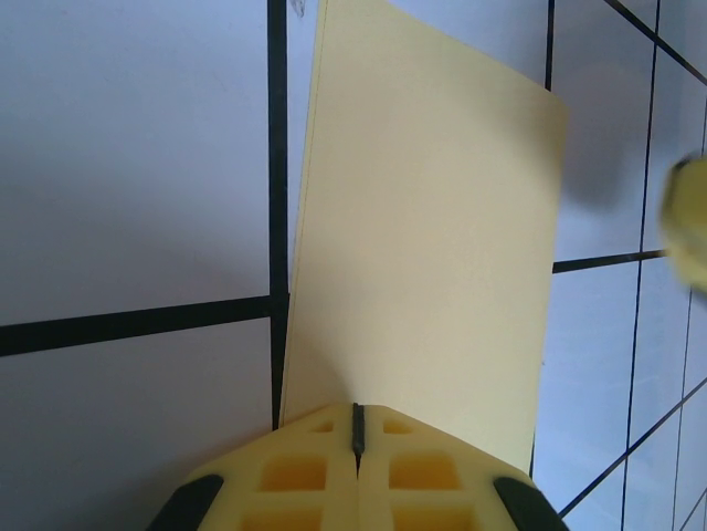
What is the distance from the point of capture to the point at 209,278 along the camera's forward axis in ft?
0.24

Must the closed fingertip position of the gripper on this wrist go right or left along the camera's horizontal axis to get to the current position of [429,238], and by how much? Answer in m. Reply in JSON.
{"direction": "right", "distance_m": 0.018}

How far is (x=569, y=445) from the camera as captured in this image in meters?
0.17

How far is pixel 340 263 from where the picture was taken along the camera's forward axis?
0.300ft

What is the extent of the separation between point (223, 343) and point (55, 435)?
0.03 meters

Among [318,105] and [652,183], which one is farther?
[652,183]

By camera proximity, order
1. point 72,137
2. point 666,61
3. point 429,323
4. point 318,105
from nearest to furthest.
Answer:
point 72,137, point 318,105, point 429,323, point 666,61

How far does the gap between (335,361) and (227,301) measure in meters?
0.03

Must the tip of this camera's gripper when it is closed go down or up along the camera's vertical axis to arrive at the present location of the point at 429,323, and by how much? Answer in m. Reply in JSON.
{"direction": "up", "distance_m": 0.020}

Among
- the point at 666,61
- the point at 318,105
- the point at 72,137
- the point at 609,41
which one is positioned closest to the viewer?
the point at 72,137

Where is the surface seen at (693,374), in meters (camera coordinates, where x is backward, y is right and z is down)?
(-0.296, 0.234, 0.073)

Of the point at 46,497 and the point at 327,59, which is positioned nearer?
the point at 46,497

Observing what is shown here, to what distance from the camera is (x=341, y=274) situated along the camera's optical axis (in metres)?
0.09

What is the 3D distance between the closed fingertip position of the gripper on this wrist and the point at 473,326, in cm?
4.8

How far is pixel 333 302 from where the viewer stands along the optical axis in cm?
9.1

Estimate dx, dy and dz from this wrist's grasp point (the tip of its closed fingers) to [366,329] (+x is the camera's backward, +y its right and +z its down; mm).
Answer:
(-4, 2, -21)

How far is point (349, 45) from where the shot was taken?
88 millimetres

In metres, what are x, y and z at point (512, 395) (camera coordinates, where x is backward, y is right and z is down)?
(-0.141, 0.052, 0.041)

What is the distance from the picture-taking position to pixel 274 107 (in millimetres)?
79

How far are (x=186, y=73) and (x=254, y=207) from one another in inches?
0.93

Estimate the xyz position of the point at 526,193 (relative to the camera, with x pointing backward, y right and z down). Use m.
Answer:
(-0.137, 0.055, -0.024)

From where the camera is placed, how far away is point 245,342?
79 millimetres

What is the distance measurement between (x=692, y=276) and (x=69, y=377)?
0.453ft

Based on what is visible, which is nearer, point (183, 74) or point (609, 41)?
point (183, 74)

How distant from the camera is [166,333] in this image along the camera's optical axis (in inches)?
2.74

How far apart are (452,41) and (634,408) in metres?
0.21

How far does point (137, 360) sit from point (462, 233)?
8.3 centimetres
